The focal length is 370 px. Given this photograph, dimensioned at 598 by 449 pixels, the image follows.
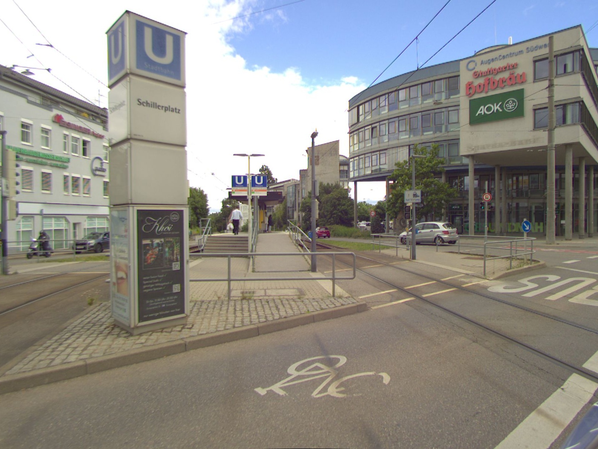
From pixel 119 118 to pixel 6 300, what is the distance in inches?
192

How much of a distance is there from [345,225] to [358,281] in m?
42.8

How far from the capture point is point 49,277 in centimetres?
1023

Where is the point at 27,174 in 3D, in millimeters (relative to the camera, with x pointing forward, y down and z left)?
(27318, -3478, 19663)

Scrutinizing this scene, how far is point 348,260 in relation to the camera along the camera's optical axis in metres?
14.5

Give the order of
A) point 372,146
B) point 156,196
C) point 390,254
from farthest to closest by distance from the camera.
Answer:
point 372,146 > point 390,254 > point 156,196

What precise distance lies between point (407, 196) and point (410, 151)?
29.5 metres

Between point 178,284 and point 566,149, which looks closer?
point 178,284

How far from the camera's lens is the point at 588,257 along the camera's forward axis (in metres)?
15.1

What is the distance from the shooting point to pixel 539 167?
128 feet

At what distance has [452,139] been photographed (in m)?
40.4

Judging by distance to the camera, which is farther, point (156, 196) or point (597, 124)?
point (597, 124)

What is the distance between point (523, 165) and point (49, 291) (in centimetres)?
4246

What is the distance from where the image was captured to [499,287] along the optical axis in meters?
8.13

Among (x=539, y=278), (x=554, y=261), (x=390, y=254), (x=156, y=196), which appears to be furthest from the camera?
(x=390, y=254)

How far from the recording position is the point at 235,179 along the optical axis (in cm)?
1713

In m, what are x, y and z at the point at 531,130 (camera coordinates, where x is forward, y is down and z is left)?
(27.20, -6.72, -17.37)

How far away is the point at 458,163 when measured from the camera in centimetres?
3918

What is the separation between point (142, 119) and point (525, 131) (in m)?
30.2

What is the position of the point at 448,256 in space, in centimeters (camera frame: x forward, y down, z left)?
(1562, 130, -637)

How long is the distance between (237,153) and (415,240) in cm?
1496

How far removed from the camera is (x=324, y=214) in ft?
203
